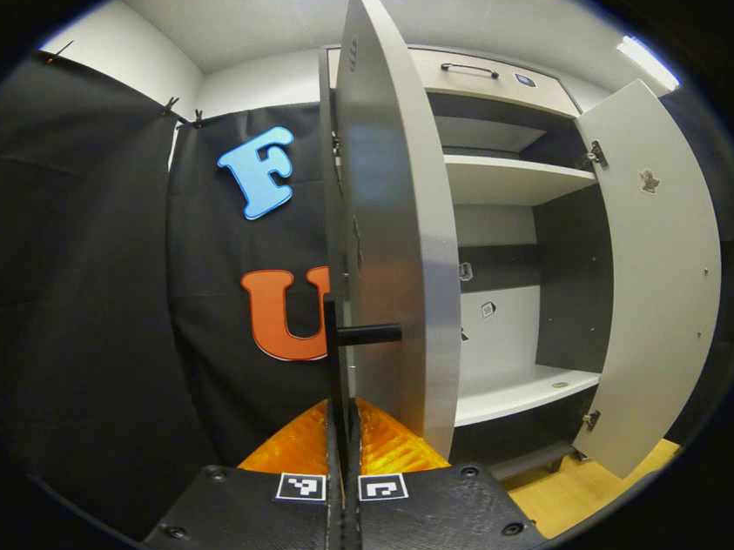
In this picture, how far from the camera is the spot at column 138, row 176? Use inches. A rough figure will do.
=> approx. 22 inches
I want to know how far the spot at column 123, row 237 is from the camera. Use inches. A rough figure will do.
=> approx. 20 inches
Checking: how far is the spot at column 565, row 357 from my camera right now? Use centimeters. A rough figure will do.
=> approx. 51 centimeters
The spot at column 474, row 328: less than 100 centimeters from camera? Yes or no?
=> yes
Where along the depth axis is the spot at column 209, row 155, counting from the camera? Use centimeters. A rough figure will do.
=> approx. 79 centimeters
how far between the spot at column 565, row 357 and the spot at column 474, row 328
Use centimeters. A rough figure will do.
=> approx. 25 centimeters
